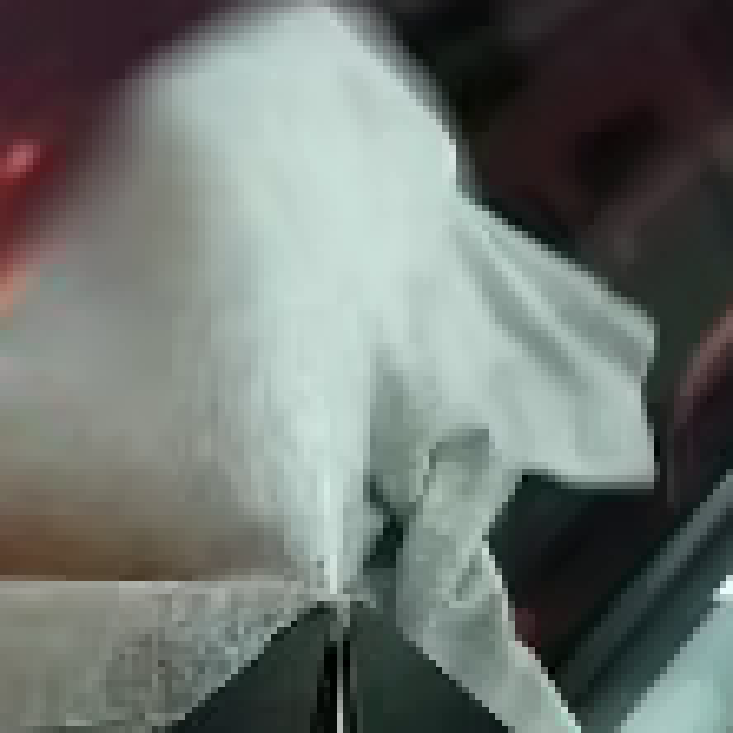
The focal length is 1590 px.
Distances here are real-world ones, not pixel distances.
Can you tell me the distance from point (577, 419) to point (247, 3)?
20.2cm

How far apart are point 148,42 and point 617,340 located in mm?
231

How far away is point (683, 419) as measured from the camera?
25.89 inches

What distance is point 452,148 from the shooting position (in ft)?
1.920

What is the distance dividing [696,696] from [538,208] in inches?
7.89

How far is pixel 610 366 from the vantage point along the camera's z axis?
62.7 cm

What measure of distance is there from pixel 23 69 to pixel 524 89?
220 mm

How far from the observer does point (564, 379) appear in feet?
1.990

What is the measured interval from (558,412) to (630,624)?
0.297 ft

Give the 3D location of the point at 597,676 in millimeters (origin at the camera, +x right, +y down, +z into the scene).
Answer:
(88, 118, 602)

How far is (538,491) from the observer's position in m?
0.598

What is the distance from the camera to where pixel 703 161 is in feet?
2.247

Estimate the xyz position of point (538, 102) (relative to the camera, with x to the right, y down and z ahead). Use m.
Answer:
(0.067, -0.103, 0.622)

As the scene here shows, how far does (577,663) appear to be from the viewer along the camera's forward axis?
598 mm

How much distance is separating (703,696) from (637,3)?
286 mm

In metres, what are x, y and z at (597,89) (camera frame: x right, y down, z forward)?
(0.093, -0.112, 0.646)

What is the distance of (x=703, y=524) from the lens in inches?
25.83

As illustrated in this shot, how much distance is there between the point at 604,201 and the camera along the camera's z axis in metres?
0.640
